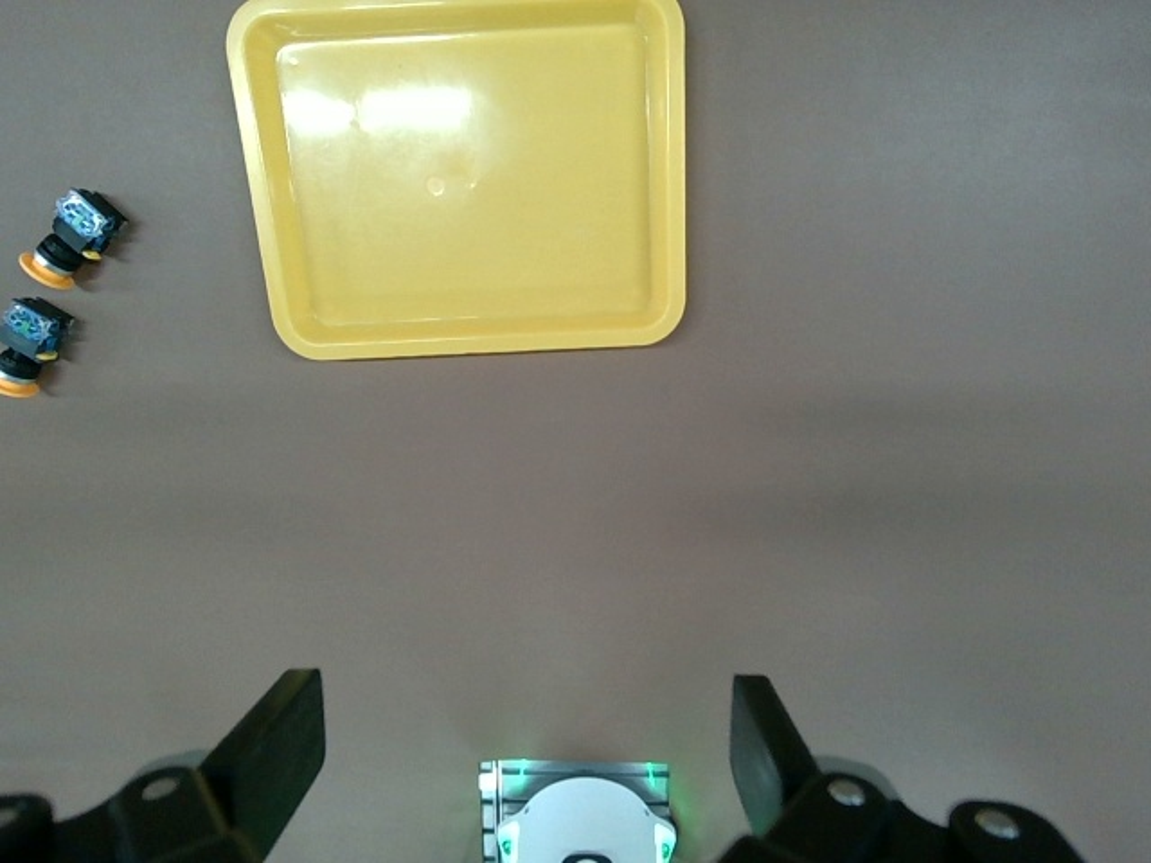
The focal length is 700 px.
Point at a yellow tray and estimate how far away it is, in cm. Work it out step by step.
Location: (468, 333)
Edges: (249, 180), (686, 180)
Apparent size = 686 - 249 = 437 px
True size: about 33.9 cm
Depth = focal length * true size / apparent size = 700 * 33.9 / 437 = 54.3 cm
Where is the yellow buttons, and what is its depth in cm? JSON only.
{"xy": [29, 340], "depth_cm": 57.3}
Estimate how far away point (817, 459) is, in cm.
61.8
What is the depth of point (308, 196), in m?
0.56
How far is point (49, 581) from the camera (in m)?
0.66
